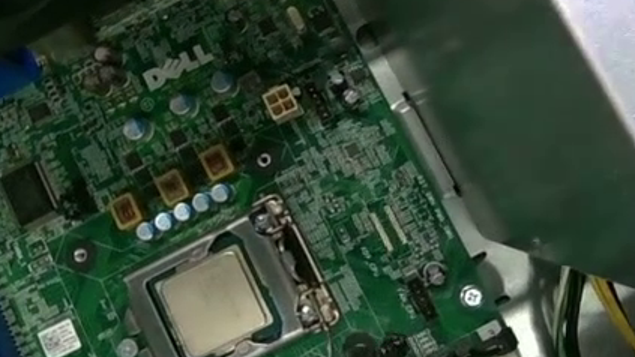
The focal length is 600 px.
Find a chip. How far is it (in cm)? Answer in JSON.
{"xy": [27, 189], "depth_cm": 21.7}
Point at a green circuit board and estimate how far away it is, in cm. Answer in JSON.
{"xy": [54, 170], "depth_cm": 21.9}
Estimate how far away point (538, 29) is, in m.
0.085
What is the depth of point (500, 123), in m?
0.128
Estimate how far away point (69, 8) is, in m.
0.174
